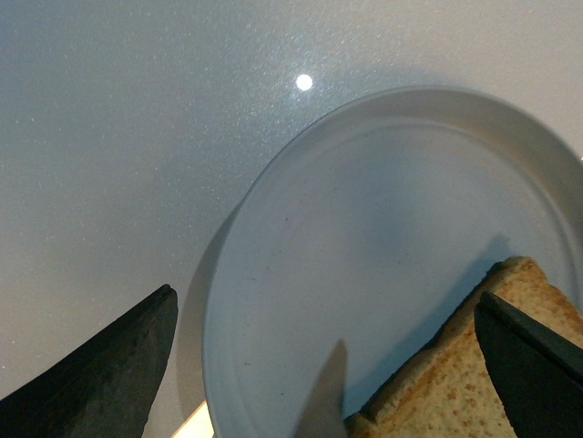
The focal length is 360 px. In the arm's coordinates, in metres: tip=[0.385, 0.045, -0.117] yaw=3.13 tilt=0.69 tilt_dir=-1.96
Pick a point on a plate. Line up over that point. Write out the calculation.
Plate: pixel (381, 214)
Where the gripper would land: (271, 287)
Offset right in the picture: about 0.049 m
Offset up in the picture: about 0.034 m
Picture right, in the arm's axes = (cos(yaw), sin(yaw)) = (cos(3.13), sin(3.13)) = (-1.000, 0.012)
Picture up, in the arm's axes = (-sin(yaw), cos(yaw)) = (-0.012, -1.000)
Move = offset right * picture right + offset up * picture up = 0.049 * (-1.000, 0.012) + 0.034 * (-0.012, -1.000) = (-0.049, -0.033) m
Goal = tip + move = (0.385, 0.045) + (-0.049, -0.033) = (0.336, 0.012) m
Distance to move = sqrt((-0.049)^2 + (-0.033)^2) = 0.059 m
Lined up before the move (within 0.02 m)? 0.059 >= 0.02, so no
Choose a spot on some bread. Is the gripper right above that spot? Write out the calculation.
Bread: pixel (442, 394)
Where the gripper would land: (271, 287)
Offset right in the picture: about 0.065 m
Offset up in the picture: about -0.040 m
Picture right, in the arm's axes = (cos(yaw), sin(yaw)) = (cos(3.13), sin(3.13)) = (-1.000, 0.012)
Picture up, in the arm's axes = (-sin(yaw), cos(yaw)) = (-0.012, -1.000)
Move = offset right * picture right + offset up * picture up = 0.065 * (-1.000, 0.012) + (-0.040) * (-0.012, -1.000) = (-0.065, 0.041) m
Goal = tip + move = (0.385, 0.045) + (-0.065, 0.041) = (0.320, 0.086) m
Distance to move = sqrt((-0.065)^2 + 0.041^2) = 0.077 m
Lined up (within 0.02 m)? 0.077 >= 0.02, so no
